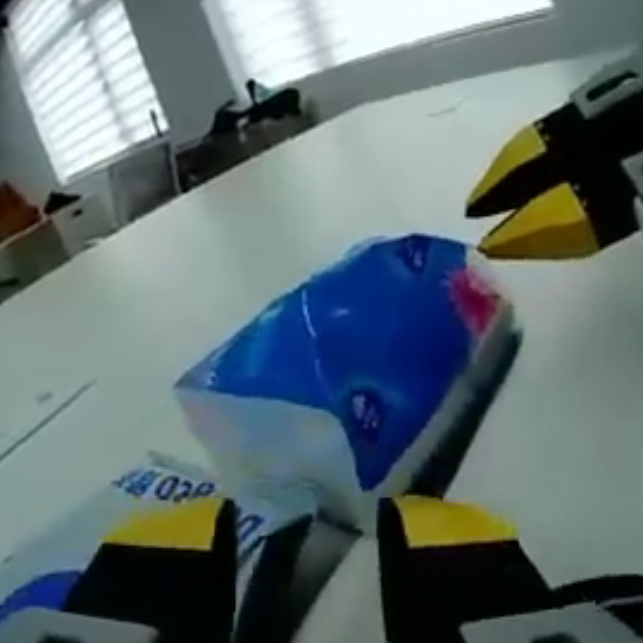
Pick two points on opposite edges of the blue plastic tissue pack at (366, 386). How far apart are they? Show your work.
Physical span ≈ 8.4 cm
Edge pixels: (288, 291), (427, 460)
Span in pixels = √((427 − 288)² + (460 − 291)²) = 219 px
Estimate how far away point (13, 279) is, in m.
2.842
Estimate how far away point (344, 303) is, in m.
0.193
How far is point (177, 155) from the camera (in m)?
2.667
